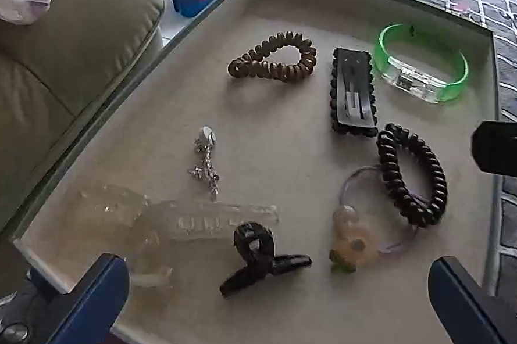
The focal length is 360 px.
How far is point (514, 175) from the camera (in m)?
0.105
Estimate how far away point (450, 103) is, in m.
0.238
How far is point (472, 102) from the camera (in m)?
0.240
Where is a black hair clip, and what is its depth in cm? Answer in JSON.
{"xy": [255, 245], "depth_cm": 16.0}
